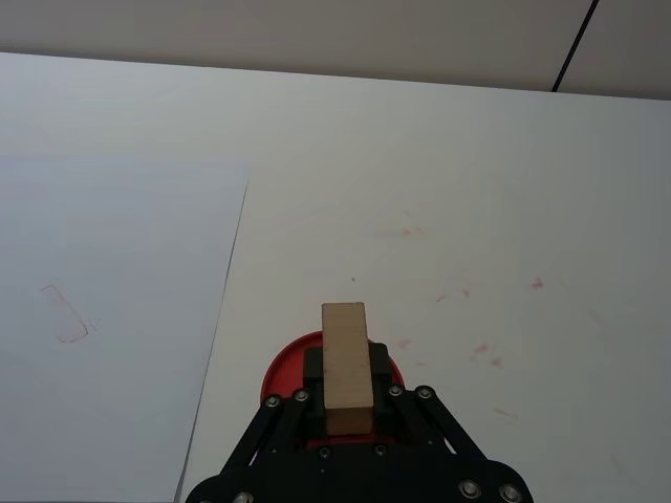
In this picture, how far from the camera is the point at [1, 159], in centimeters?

26.5

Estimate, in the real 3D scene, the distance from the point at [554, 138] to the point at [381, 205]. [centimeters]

16.3

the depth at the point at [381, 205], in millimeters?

269

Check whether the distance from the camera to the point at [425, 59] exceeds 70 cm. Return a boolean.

False

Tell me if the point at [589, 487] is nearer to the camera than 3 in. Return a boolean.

False

